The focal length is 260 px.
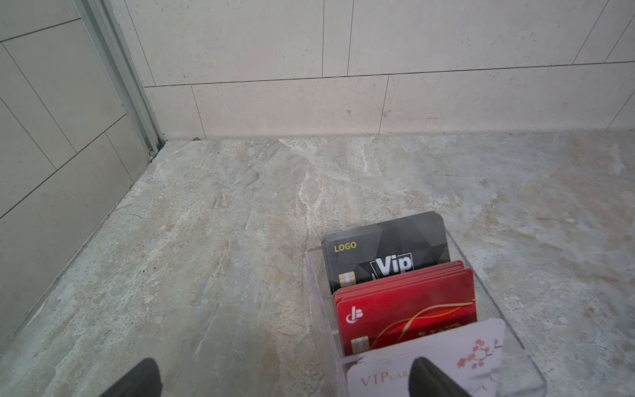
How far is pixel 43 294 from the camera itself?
259 millimetres

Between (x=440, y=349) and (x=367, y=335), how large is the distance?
3.8 cm

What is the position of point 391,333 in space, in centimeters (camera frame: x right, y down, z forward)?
(4.3, 7.5, 15.6)

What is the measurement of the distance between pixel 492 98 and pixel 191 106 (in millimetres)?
477

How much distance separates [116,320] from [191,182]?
0.187 m

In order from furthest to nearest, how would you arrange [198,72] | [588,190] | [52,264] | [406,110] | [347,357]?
[406,110] → [198,72] → [588,190] → [52,264] → [347,357]

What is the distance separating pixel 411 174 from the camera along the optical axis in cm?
35.8

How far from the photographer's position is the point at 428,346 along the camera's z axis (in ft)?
0.472

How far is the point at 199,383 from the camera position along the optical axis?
169mm

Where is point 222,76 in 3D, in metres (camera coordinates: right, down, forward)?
(-0.154, -0.179, 0.412)

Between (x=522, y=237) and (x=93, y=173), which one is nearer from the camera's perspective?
(x=522, y=237)

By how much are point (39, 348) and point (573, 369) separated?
0.406 m

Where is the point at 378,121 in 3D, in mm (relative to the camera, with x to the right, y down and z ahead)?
(96, -116, 460)

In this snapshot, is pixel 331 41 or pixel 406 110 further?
pixel 406 110

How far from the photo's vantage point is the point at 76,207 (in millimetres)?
311

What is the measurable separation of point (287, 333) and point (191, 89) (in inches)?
15.57

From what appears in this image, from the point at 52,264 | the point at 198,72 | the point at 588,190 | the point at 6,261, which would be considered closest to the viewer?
the point at 6,261

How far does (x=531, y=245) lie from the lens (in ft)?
0.906

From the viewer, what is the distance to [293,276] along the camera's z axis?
9.35 inches

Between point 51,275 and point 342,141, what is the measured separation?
0.424 metres

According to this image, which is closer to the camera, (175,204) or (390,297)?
(390,297)

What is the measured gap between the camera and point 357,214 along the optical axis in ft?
0.986

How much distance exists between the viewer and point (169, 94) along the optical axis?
0.424 m
